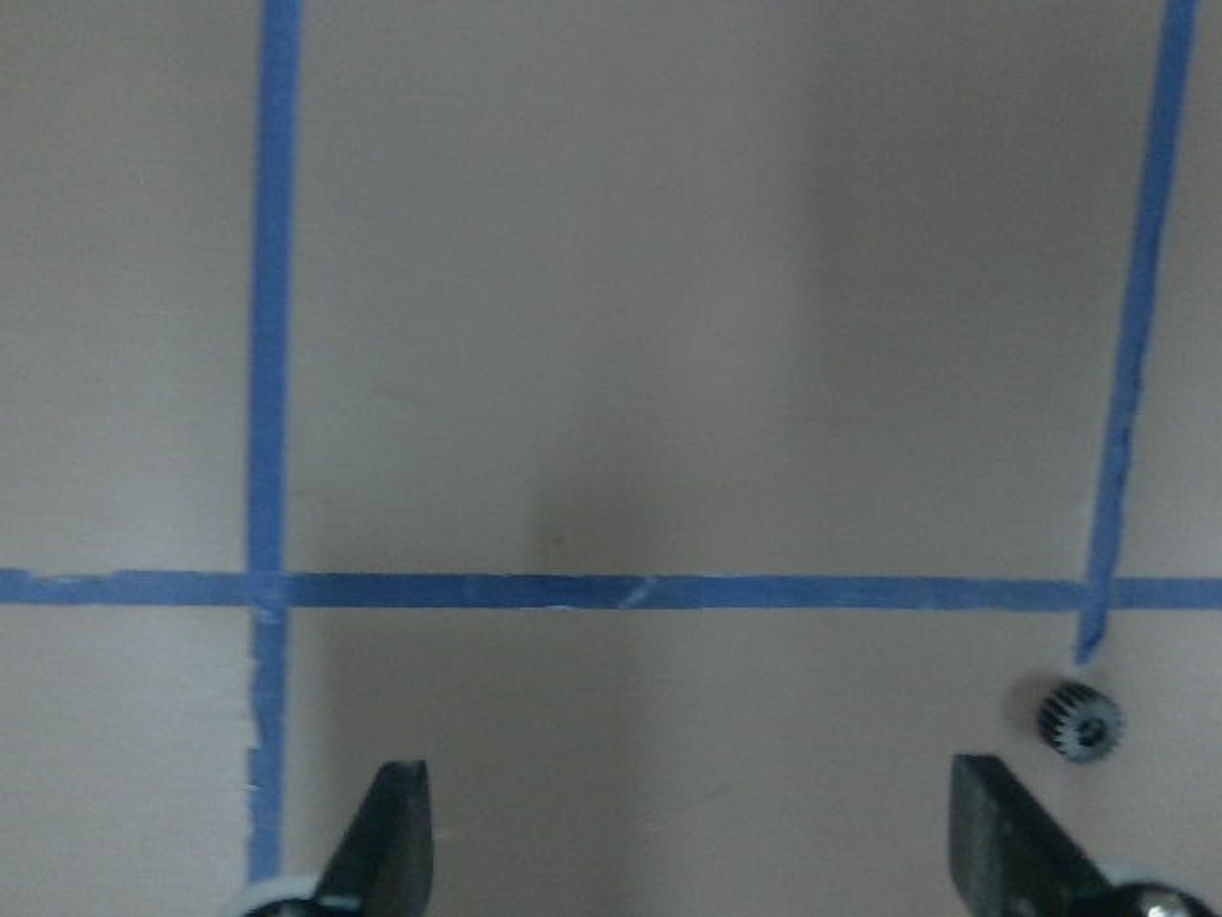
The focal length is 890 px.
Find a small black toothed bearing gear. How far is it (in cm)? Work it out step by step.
Position in the image: (1079, 717)
Endpoints: (1064, 755), (1095, 691)
Apparent size = √((1095 − 1064)² + (755 − 691)²) = 71 px
Actual size ≈ 2.3 cm
Depth = focal length × actual size / apparent size = 890 × 2.3 / 71 = 28.8 cm
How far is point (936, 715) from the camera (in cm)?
27.7
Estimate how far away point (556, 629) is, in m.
0.259
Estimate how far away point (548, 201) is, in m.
0.235
